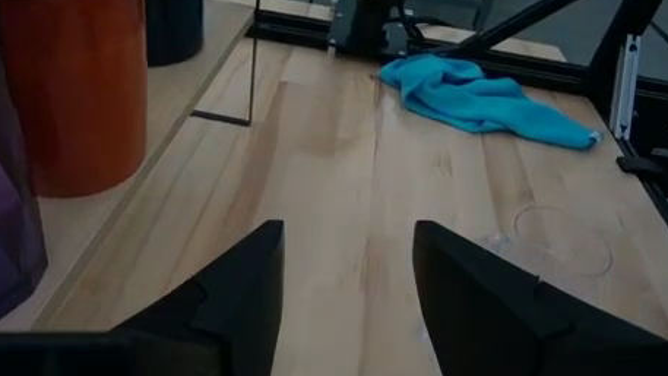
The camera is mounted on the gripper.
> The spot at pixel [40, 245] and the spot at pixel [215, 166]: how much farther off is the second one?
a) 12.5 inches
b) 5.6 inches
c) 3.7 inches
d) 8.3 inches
a)
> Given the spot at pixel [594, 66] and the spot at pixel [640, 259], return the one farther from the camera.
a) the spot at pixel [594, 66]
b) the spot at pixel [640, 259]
a)
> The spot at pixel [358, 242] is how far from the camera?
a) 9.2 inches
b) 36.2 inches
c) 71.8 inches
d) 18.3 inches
d)
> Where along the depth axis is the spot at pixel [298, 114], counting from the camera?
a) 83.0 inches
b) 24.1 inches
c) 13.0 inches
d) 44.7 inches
b)
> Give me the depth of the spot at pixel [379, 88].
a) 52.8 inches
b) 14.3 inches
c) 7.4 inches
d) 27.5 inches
d)
